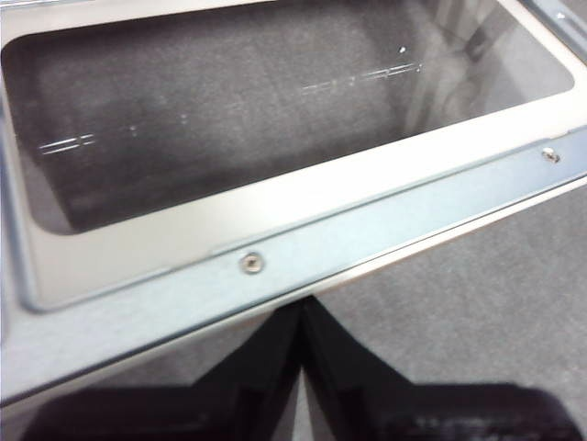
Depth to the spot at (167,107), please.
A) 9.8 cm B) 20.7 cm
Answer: B) 20.7 cm
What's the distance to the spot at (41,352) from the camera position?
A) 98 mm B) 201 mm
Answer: A) 98 mm
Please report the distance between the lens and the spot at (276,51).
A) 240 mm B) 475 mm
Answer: A) 240 mm
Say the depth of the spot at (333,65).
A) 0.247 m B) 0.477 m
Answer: A) 0.247 m
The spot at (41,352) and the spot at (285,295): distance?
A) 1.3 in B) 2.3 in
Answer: B) 2.3 in
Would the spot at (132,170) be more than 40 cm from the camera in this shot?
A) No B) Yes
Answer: A) No
